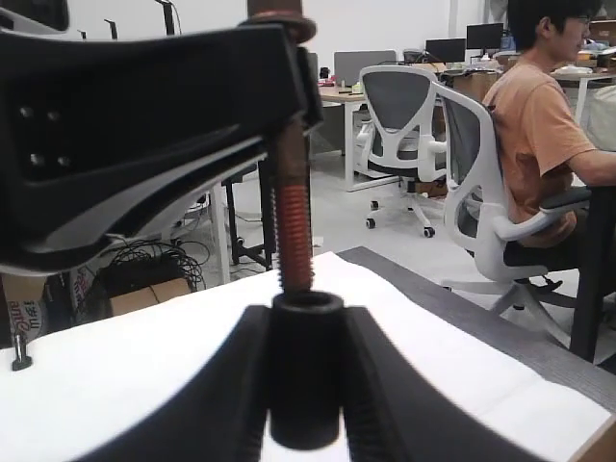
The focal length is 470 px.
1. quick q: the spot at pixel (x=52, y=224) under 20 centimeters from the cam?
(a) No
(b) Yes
b
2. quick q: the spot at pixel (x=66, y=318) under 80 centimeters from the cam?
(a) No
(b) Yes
a
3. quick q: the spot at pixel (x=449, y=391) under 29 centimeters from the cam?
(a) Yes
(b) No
b
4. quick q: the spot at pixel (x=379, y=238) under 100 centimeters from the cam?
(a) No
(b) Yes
a
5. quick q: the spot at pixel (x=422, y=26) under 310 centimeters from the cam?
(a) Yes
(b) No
b
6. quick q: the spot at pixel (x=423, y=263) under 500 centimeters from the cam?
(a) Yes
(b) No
a
